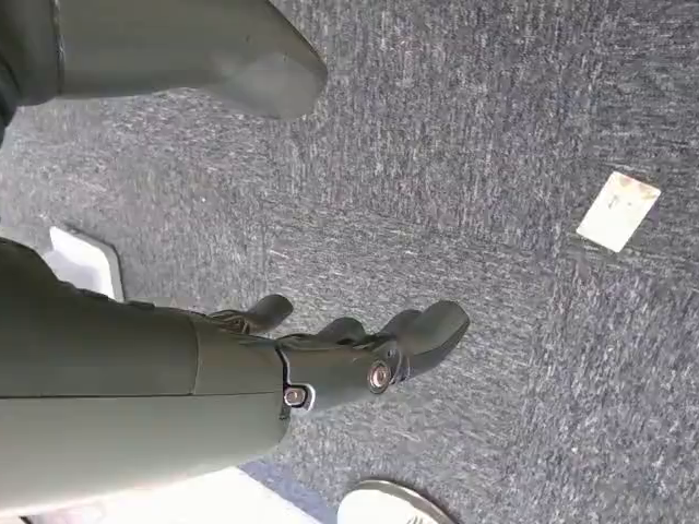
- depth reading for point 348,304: 89 centimeters
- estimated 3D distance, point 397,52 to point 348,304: 44 centimeters
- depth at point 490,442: 82 centimeters
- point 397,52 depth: 67 centimeters
